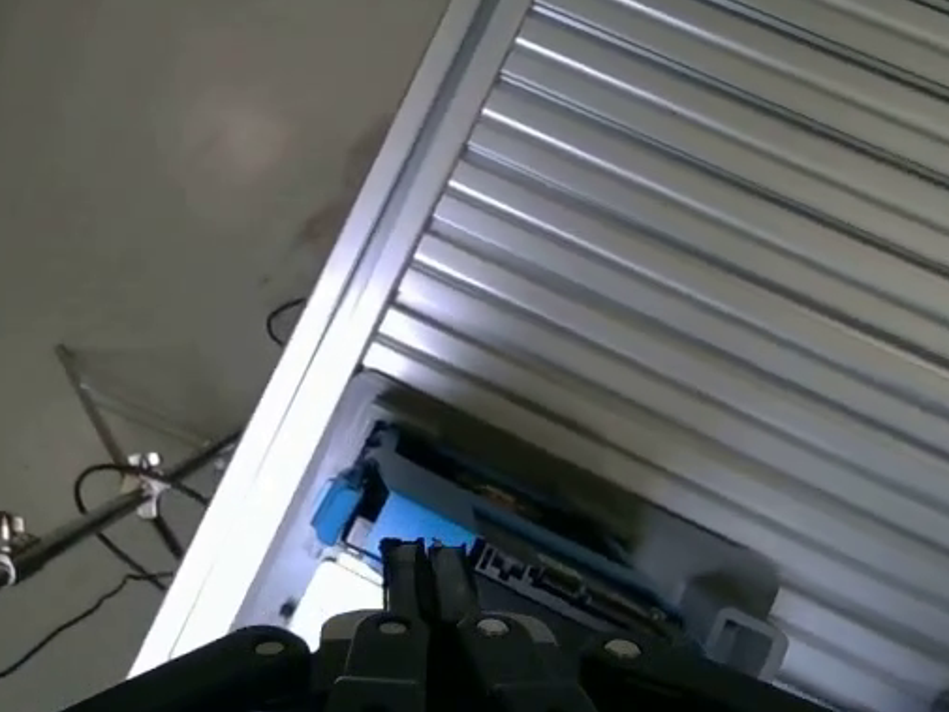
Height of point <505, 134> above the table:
0 millimeters.
